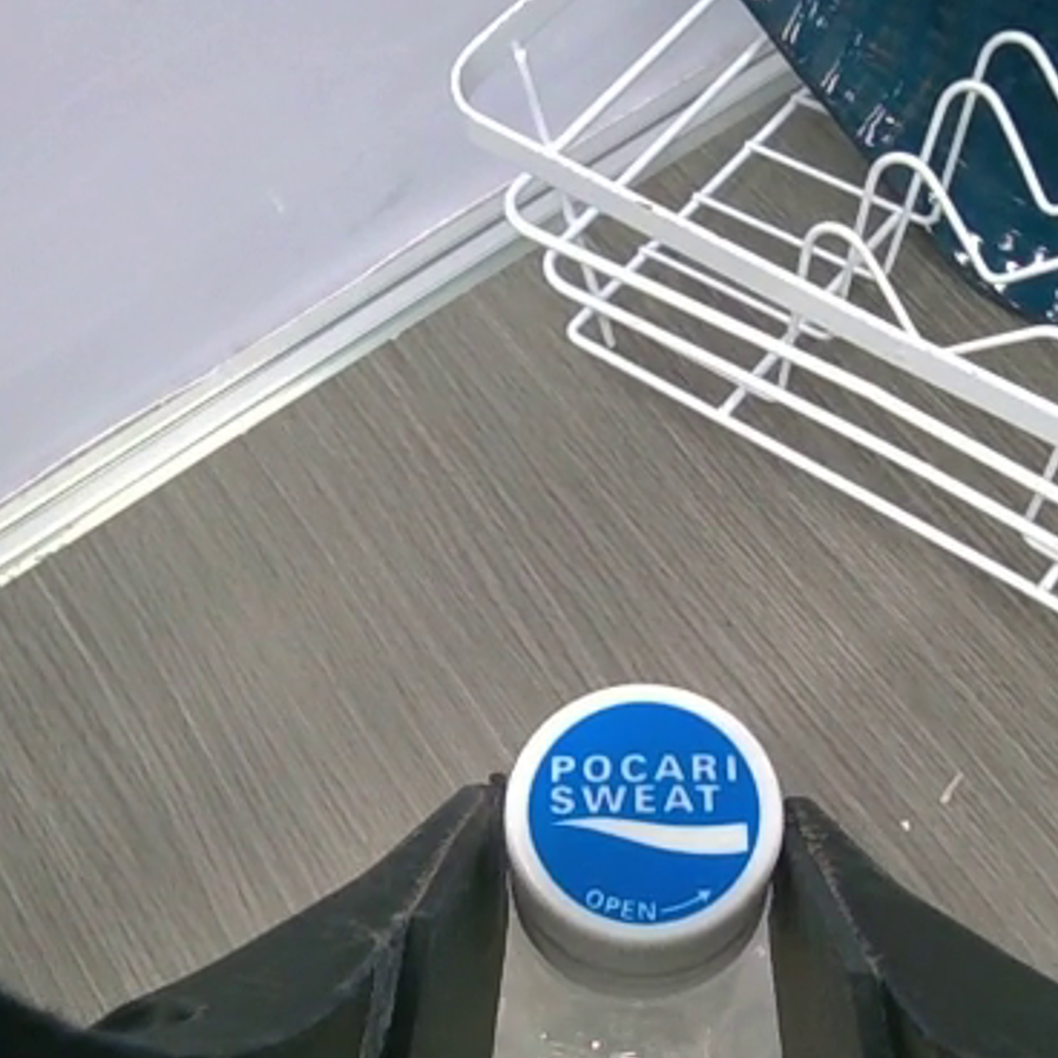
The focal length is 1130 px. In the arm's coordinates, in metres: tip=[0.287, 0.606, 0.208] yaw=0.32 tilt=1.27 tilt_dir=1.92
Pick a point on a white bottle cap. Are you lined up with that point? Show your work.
White bottle cap: at (645, 800)
Where the gripper would land if it went straight down: (638, 821)
Offset right in the image ≈ 0.003 m
Offset up in the image ≈ -0.005 m
Image right, in the arm's axes = (cos(yaw), sin(yaw)) = (cos(0.32), sin(0.32)) = (0.949, 0.315)
Image up, in the arm's axes = (-sin(yaw), cos(yaw)) = (-0.315, 0.949)
Move = offset right · image right + offset up · image up = 0.003 · (0.949, 0.315) + (-0.005) · (-0.315, 0.949) = (0.004, -0.004) m
New position = tip + move = (0.287, 0.606) + (0.004, -0.004) = (0.291, 0.602) m
Distance to move = √(0.004² + (-0.004)²) = 0.006 m
Lined up (within 0.02 m)? 0.006 < 0.02, so yes
